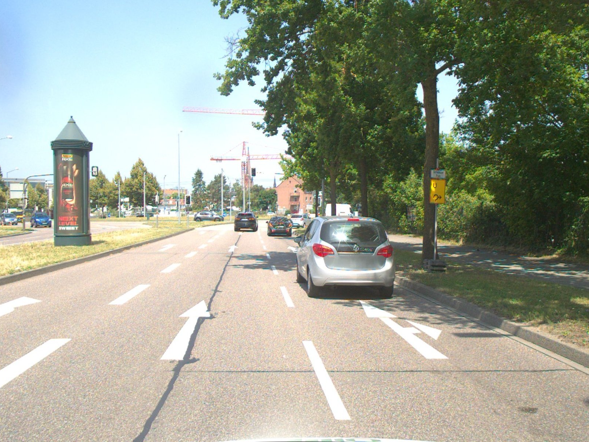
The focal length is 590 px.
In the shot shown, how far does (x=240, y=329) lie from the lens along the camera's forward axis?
8.26 metres

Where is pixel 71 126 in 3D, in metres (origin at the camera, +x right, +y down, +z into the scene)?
(-9.71, -3.91, 25.98)

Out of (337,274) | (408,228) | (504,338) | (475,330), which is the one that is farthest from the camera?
(408,228)

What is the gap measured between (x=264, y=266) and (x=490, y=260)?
24.2 feet

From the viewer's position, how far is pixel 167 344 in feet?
23.8

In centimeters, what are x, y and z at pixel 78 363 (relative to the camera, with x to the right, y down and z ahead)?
(-223, 141, 618)

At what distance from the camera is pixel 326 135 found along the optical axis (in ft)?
84.0

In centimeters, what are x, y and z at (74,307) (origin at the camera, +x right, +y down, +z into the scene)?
(-376, 140, 1024)

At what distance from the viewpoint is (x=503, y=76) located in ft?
40.5

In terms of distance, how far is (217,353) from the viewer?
22.4ft

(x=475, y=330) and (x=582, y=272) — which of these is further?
(x=582, y=272)

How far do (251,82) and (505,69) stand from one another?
9.38 m

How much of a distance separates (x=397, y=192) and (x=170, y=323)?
107ft

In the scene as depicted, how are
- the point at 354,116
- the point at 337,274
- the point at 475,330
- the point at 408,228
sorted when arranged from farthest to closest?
the point at 408,228 > the point at 354,116 > the point at 337,274 > the point at 475,330

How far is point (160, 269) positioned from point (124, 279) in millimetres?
2895

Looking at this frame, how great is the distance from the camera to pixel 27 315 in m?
9.11

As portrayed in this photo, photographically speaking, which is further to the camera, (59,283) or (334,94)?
(334,94)

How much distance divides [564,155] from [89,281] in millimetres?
16338

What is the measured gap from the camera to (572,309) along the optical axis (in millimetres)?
9529

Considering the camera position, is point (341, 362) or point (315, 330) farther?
point (315, 330)

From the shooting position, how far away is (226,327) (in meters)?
8.39

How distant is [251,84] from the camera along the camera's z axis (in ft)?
65.7

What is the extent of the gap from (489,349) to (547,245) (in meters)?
14.9
